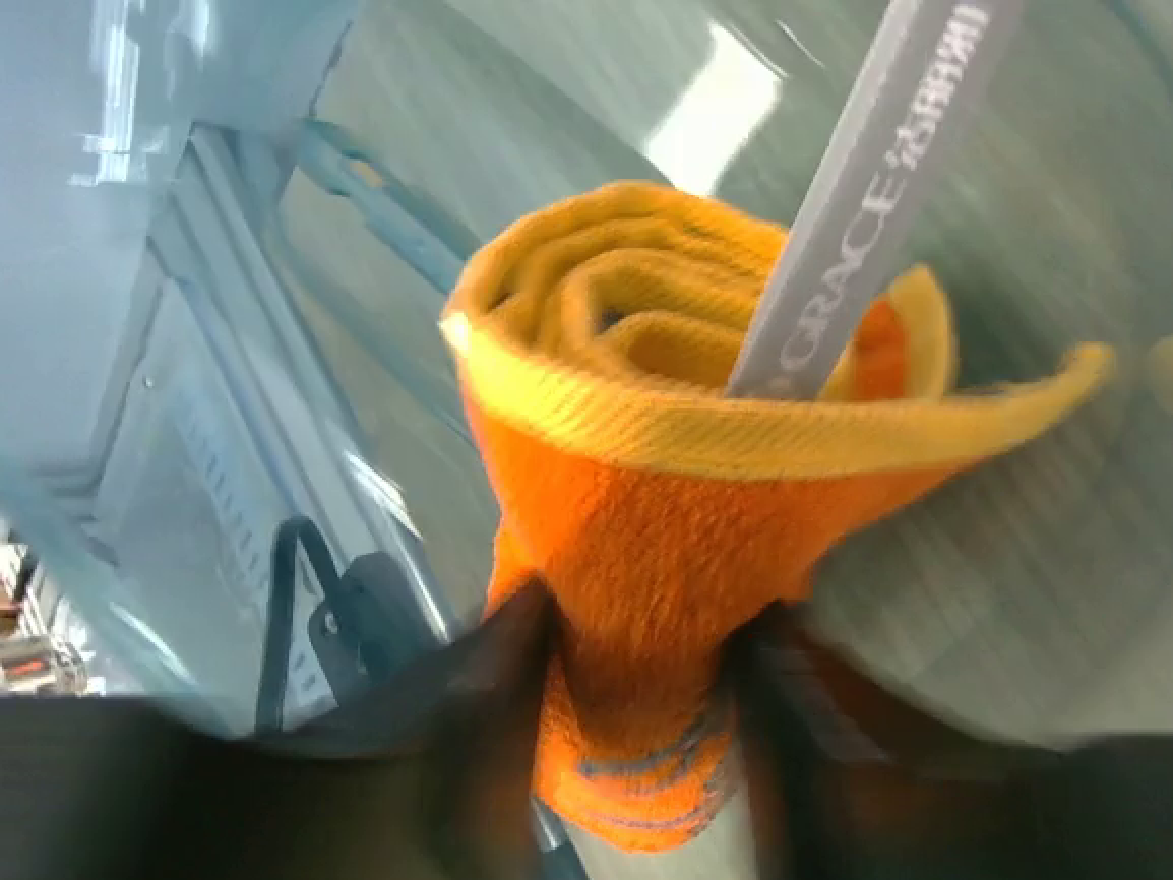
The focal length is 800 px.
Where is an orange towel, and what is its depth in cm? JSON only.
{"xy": [651, 531], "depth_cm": 9.2}
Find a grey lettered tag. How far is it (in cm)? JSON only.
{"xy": [862, 185], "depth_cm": 8.1}
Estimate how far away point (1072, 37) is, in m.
0.138
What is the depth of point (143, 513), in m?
0.459
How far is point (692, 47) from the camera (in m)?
0.186
